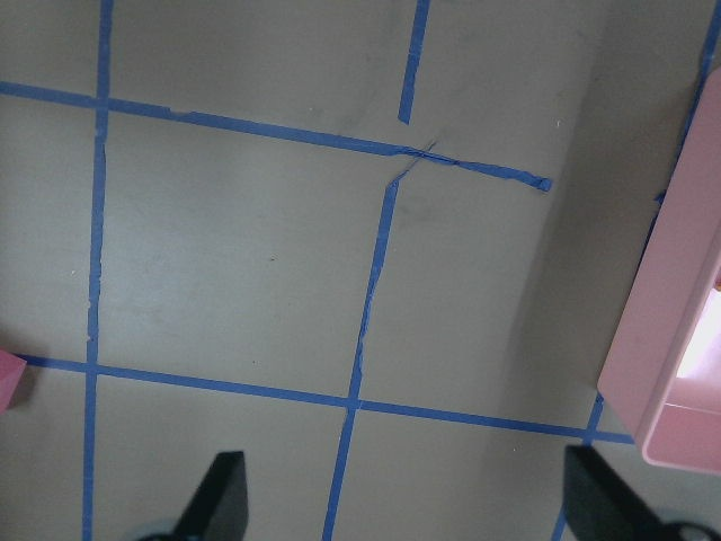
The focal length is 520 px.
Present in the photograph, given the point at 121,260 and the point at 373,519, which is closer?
the point at 121,260

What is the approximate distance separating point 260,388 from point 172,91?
0.270 metres

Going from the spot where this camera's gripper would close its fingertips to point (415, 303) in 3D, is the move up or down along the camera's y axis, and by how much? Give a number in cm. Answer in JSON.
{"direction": "up", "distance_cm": 2.9}

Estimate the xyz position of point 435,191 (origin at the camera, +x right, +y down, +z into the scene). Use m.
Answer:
(0.063, -0.069, 0.447)

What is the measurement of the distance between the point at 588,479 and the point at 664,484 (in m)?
0.508

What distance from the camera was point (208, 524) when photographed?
11.1cm

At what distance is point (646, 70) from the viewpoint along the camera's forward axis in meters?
0.425

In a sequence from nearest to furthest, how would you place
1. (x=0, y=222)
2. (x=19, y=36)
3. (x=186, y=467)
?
(x=19, y=36) < (x=0, y=222) < (x=186, y=467)

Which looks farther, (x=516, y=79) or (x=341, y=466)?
(x=341, y=466)

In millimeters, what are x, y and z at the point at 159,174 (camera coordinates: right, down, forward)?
(-169, -82, 437)

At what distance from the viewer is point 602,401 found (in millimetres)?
507

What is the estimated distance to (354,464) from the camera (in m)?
0.518

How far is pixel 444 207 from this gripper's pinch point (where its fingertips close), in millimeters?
318

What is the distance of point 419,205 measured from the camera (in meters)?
0.450

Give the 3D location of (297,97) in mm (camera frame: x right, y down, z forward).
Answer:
(-52, -142, 424)

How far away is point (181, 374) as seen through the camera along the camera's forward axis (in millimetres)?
487

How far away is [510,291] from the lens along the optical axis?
47.4cm

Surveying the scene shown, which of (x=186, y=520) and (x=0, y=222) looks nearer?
(x=186, y=520)

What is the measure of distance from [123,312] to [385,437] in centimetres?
27.2

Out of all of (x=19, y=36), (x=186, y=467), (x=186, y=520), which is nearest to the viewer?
(x=186, y=520)

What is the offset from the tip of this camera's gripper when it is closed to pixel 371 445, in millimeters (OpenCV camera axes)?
(-3, 112, 353)

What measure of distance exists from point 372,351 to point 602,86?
0.299 meters

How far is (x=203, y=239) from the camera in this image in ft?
1.485

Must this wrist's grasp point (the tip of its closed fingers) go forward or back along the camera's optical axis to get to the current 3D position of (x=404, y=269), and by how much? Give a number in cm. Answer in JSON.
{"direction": "forward", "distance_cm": 30.5}

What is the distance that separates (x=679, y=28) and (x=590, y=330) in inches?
10.35

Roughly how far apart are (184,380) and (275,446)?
109mm

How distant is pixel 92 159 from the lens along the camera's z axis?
1.417ft
